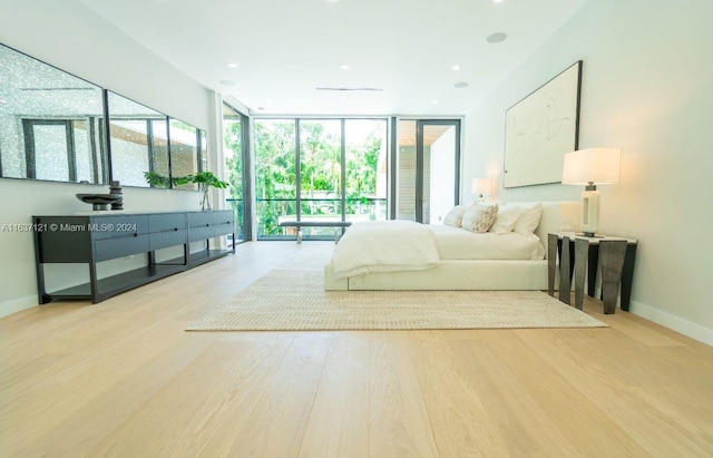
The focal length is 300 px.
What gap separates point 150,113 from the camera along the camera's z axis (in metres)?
3.65

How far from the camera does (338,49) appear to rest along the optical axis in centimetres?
365

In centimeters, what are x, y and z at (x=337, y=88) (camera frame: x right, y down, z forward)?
(-31, -226, 489)

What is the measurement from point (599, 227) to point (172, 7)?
14.5 feet

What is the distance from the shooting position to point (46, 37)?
2510 mm

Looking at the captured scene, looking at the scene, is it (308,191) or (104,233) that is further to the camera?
(308,191)

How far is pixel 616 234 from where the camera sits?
2494 mm

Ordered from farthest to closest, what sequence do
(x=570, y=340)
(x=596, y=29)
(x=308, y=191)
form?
1. (x=308, y=191)
2. (x=596, y=29)
3. (x=570, y=340)

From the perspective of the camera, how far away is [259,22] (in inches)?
123

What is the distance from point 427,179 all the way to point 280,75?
3690 millimetres

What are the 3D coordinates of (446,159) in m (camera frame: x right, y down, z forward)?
(1.99, -1.53, 6.74)

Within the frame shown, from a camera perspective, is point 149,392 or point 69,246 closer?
point 149,392

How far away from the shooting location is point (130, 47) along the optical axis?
134 inches

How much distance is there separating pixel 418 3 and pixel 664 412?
3299 millimetres

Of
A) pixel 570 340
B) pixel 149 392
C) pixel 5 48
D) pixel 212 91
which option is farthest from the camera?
pixel 212 91

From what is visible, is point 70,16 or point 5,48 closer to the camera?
point 5,48

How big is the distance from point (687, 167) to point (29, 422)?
3624mm

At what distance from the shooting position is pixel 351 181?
6652mm

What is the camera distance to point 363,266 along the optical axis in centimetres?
282

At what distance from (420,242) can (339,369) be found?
1629 mm

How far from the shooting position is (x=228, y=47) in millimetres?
3611

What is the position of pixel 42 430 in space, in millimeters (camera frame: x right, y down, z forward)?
(-1153, 742, 1116)

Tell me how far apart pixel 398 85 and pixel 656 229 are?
12.3ft
